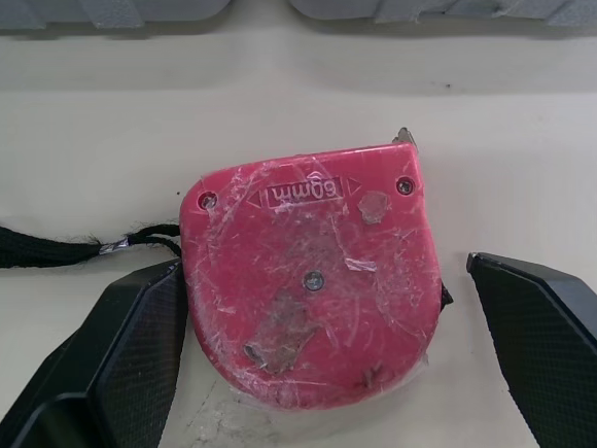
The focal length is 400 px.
Is the spot at 568,395 located more distant from the camera compared to the spot at 390,435? Return a boolean.
False
Find the real distance, not the image one, between the spot at 492,359 and the spot at 424,312. Answer in inches. A rough figure will do. Digits only.
1
Estimate the distance between the camera and the spot at 424,312. Answer in inches. A rough figure will do. Digits only.
3
Let me know the depth of the spot at 255,425. Answer in inches. A rough figure will do. Digits only.
4
Looking at this photo, what's the depth of the spot at 590,227, in inches? A rough figure will do. Digits only.
4
For this image, is the spot at 492,359 less than 7 inches away from the camera? Return a boolean.
True
So how far away from us is the spot at 279,267 in this picture, in inches? A rough figure will do. Digits only.
3
